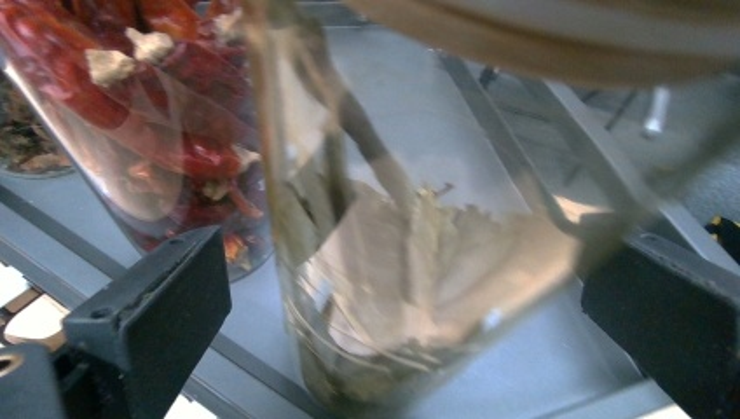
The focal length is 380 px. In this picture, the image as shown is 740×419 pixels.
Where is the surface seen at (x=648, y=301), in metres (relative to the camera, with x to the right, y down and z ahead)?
(0.053, 0.017, 0.071)

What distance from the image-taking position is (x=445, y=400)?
147 mm

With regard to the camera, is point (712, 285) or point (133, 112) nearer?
point (712, 285)

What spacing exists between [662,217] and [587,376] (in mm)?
71

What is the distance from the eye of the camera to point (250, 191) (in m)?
0.139

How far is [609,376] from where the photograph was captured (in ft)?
0.512

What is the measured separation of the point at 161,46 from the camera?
0.285ft

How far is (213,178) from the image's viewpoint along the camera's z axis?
12.3 cm

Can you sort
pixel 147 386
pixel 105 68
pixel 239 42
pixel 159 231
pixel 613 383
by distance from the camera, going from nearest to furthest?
pixel 147 386, pixel 105 68, pixel 239 42, pixel 159 231, pixel 613 383

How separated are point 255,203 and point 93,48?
7.2cm

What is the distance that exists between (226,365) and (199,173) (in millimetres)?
64

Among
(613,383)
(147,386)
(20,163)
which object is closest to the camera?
(147,386)

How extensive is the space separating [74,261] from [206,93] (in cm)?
9.5

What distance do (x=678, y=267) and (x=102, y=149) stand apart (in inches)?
5.38

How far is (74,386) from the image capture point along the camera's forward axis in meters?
0.051

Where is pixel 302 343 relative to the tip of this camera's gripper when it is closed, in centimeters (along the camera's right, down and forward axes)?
(-3.6, 4.8, 4.1)

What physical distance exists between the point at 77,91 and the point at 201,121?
2.8cm

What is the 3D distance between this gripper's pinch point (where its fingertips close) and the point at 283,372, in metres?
0.078

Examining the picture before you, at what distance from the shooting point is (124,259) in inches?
6.60

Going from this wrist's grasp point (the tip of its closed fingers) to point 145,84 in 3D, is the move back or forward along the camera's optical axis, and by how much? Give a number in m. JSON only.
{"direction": "back", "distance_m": 0.022}

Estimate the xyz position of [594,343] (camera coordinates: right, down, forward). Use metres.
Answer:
(0.098, 0.058, 0.164)

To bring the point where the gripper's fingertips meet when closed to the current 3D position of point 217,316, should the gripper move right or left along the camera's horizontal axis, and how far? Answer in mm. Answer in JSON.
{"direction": "left", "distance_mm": 42}

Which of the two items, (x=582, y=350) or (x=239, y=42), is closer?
(x=239, y=42)

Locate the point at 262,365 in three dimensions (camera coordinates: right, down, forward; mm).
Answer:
(-41, 61, 146)

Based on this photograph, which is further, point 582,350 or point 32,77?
point 582,350

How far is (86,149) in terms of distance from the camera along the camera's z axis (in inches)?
4.14

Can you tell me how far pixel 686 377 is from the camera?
6.6 centimetres
